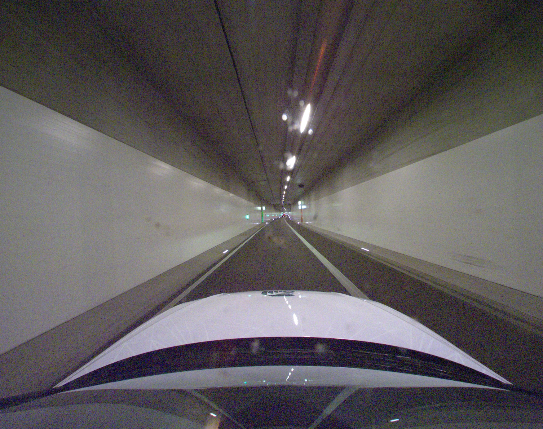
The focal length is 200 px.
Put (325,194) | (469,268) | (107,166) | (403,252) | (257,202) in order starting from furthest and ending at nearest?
(257,202) → (325,194) → (403,252) → (469,268) → (107,166)

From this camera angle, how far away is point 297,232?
59.7ft

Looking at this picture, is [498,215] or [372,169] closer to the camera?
[498,215]

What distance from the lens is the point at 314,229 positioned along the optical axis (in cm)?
2076

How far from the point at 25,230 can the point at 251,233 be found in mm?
14987

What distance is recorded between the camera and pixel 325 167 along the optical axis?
15.2m

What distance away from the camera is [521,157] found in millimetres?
3615

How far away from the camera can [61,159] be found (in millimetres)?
3002

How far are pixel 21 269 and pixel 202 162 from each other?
6809mm

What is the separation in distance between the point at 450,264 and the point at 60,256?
7.95 meters

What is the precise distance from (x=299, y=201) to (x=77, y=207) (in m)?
40.6

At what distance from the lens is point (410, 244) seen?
22.1 ft

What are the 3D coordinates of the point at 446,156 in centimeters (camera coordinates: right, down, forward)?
(437, -143, 520)

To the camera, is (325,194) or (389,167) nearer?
(389,167)

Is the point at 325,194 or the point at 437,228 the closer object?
the point at 437,228

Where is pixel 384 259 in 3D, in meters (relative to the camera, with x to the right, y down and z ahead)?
(3.68, 1.53, 6.81)

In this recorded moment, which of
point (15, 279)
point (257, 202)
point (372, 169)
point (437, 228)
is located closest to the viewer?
point (15, 279)

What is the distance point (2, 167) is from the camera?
2.34 m

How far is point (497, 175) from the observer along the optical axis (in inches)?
158

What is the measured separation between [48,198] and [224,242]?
9095mm

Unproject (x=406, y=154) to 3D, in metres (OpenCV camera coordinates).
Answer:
(4.38, -1.95, 6.77)

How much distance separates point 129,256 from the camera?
14.0ft

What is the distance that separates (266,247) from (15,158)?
8171 mm
